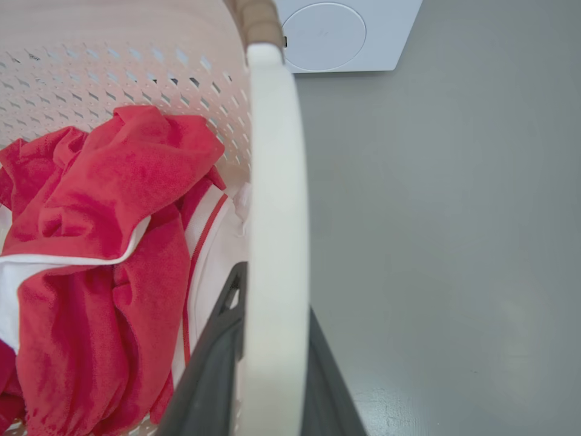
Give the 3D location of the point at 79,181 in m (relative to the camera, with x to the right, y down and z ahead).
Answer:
(-0.085, -0.015, 0.111)

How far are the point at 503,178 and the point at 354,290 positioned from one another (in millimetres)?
123

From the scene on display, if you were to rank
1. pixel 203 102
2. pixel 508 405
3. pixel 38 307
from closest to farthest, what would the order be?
pixel 38 307 → pixel 203 102 → pixel 508 405

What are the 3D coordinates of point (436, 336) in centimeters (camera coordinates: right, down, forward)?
(9.2, 7.6, 20.0)

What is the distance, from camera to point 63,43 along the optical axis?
11.5cm

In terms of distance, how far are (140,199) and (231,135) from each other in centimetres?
6.2

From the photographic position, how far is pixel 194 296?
0.138 metres

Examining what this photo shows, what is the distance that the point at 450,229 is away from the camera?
0.211 m

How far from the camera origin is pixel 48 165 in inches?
6.89

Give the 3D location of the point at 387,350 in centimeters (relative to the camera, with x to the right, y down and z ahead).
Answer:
(6.3, 8.7, 20.4)

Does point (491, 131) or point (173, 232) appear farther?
point (491, 131)

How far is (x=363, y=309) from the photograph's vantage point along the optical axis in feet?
0.681

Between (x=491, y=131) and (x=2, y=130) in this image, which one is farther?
(x=491, y=131)

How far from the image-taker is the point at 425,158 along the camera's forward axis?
217mm

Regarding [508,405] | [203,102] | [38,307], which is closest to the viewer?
[38,307]

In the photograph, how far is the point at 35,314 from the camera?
0.336ft

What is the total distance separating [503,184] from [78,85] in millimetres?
260

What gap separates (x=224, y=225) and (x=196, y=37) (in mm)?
82

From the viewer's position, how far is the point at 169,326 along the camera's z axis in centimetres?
12.8

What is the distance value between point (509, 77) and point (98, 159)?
0.885 feet

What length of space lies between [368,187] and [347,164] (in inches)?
0.88

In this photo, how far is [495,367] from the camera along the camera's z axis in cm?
19.3
